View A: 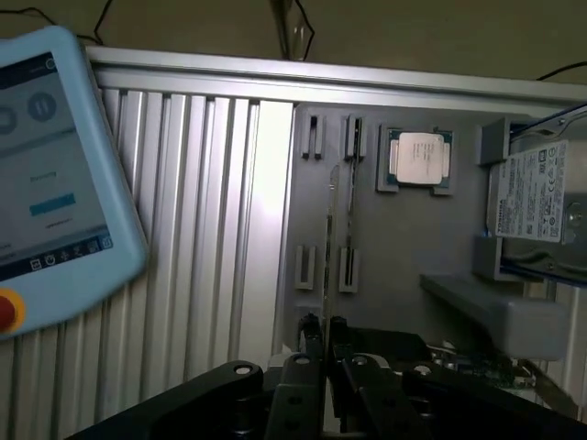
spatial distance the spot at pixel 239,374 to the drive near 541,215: 22.4 cm.
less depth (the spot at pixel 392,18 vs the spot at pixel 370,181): The spot at pixel 370,181.
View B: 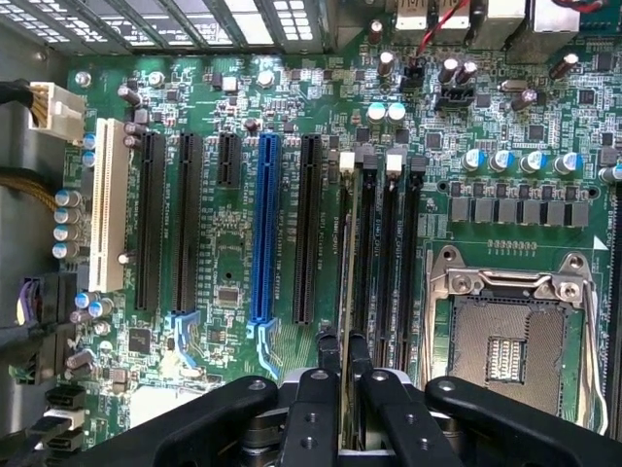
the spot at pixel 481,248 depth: 17.8 cm.
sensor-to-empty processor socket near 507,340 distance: 17.5 cm.
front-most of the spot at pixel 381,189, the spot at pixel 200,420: The spot at pixel 200,420.
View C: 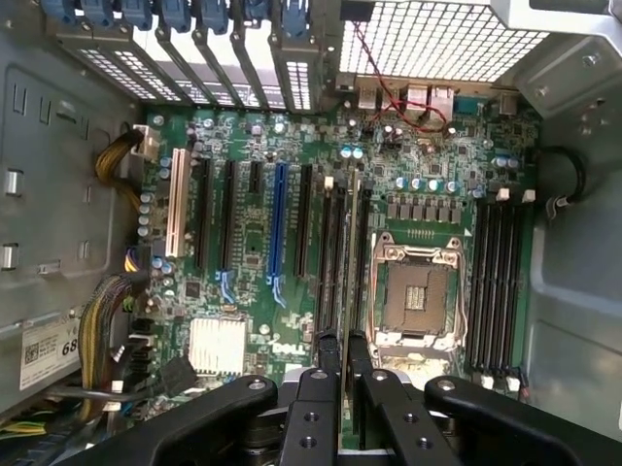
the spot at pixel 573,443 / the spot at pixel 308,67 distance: 21.0 cm.
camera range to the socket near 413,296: 30.9 cm.
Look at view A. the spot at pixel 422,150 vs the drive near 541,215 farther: The spot at pixel 422,150.
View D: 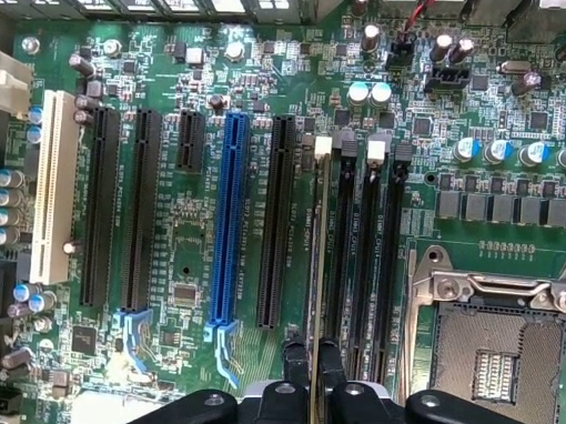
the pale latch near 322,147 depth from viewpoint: 17.1 cm.
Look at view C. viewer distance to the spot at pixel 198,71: 24.4 cm.
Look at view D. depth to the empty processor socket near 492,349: 17.6 cm.
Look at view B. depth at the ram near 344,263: 18.3 cm.
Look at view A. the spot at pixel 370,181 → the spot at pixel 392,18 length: 109.9 cm.
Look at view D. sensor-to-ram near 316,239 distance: 18.6 cm.
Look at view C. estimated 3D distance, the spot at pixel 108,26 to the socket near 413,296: 27.1 cm.
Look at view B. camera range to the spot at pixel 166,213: 19.7 cm.
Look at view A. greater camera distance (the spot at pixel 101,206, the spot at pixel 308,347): The spot at pixel 101,206.
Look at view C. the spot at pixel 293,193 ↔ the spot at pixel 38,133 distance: 17.3 cm.
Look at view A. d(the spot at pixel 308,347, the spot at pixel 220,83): 26.8 cm.
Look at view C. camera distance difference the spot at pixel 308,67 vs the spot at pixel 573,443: 14.6 cm.
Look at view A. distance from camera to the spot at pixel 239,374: 9.7 cm.
